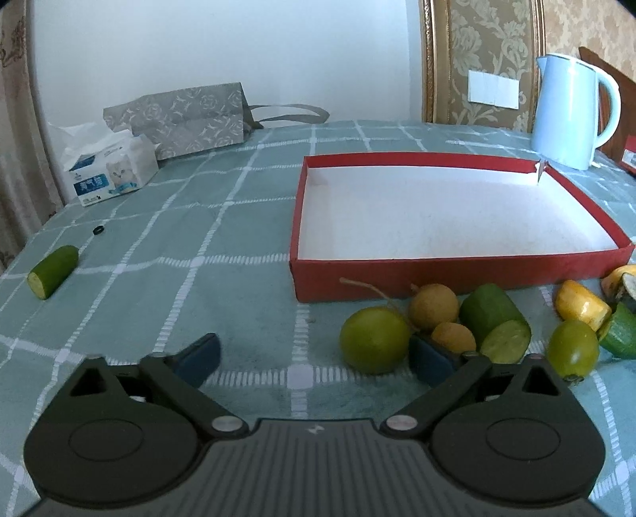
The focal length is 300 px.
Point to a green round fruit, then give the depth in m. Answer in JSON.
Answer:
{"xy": [374, 340], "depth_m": 0.130}

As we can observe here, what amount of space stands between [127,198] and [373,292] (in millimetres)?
395

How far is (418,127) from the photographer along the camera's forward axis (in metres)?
0.551

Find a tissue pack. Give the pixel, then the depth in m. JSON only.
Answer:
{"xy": [109, 171], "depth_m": 0.356}

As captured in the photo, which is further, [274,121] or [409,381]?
[274,121]

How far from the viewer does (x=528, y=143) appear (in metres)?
0.500

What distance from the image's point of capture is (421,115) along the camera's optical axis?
65.4 cm

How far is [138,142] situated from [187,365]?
0.435m

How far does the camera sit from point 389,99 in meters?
0.705

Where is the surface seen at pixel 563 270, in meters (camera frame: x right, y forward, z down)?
(0.181, 0.162, 0.004)

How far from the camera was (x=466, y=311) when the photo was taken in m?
0.146

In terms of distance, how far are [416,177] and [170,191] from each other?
315 millimetres

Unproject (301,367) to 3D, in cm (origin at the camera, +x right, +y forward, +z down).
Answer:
(-0.8, 15.0, 5.3)

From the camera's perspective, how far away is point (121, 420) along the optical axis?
5.2cm

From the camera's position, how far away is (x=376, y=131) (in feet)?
1.676

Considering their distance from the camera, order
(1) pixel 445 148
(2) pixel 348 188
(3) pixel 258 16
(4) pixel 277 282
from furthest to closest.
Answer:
(3) pixel 258 16 > (1) pixel 445 148 > (2) pixel 348 188 > (4) pixel 277 282

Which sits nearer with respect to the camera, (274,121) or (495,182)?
(495,182)

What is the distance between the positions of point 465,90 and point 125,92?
95.4cm

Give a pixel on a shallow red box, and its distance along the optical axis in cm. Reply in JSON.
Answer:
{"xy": [457, 275], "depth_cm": 16.8}

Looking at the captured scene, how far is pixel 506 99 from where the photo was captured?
0.598 metres

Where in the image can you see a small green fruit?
(572, 348)
